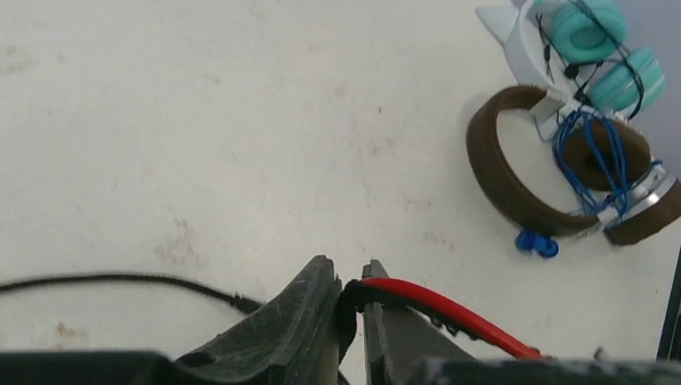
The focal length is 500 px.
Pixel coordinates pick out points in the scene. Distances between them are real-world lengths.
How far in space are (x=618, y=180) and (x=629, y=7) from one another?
0.27m

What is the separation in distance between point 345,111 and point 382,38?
0.345 feet

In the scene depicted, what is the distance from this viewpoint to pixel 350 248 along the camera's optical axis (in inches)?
13.18

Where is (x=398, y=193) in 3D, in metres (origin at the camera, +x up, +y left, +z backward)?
(-0.001, -0.045, -0.377)

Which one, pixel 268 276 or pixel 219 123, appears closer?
pixel 268 276

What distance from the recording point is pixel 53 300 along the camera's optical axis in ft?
0.80

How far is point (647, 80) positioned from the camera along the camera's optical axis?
51.9 centimetres

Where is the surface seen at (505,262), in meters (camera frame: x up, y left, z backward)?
(-0.058, -0.136, -0.397)

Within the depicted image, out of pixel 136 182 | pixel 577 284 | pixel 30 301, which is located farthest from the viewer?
pixel 577 284

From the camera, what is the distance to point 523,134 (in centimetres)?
48.7

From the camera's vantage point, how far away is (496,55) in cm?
53.1

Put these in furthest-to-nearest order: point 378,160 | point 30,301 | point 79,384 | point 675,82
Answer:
point 675,82, point 378,160, point 30,301, point 79,384

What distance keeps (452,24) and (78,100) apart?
37.0cm

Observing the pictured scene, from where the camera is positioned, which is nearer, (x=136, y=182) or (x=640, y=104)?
(x=136, y=182)

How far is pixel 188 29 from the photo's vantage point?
1.165ft

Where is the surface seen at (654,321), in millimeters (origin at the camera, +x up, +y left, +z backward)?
(-125, -304, -456)

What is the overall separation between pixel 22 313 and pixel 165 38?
197mm

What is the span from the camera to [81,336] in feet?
0.79

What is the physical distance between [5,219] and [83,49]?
0.12 meters

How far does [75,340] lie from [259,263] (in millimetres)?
103

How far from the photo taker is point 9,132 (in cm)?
26.9

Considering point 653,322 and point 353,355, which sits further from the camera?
point 653,322

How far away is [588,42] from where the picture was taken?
1.907ft
